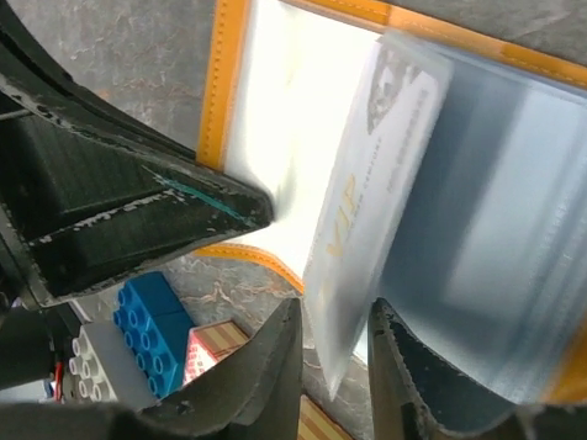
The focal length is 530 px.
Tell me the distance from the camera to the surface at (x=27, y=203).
17.6 cm
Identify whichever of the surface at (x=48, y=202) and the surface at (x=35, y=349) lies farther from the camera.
The surface at (x=35, y=349)
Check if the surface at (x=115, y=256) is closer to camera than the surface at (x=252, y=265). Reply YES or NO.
YES
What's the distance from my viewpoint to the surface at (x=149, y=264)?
19.3 cm
